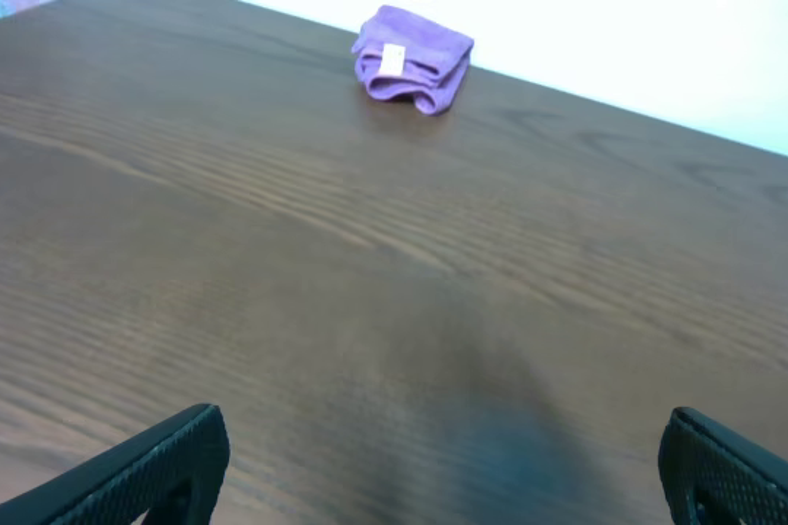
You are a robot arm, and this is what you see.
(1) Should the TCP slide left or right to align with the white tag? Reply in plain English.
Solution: Left, I think.
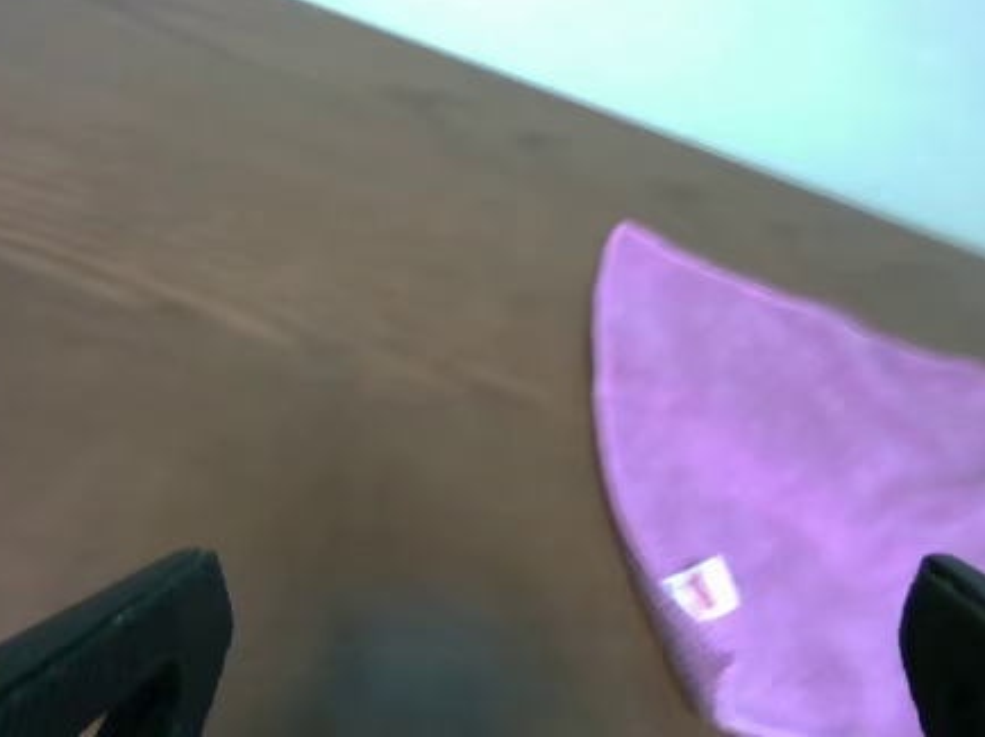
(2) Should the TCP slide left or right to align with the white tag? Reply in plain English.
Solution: Right, I think.
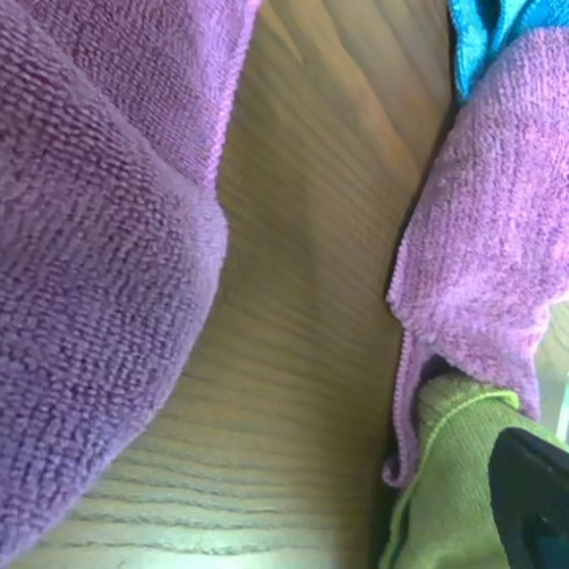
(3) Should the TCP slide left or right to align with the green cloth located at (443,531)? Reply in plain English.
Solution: Right, I think.
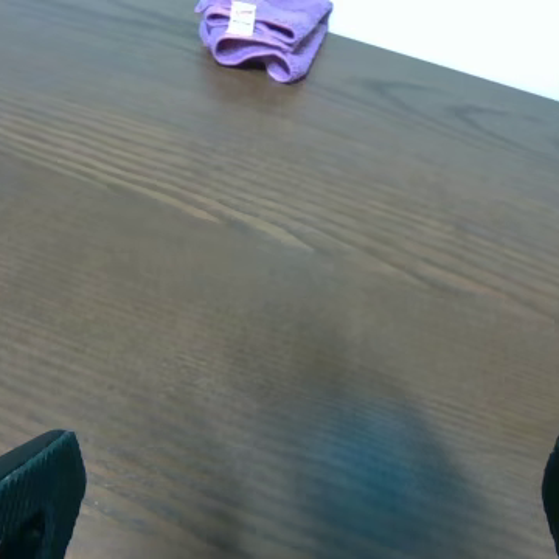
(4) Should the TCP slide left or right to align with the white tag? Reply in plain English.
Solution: Left, I think.
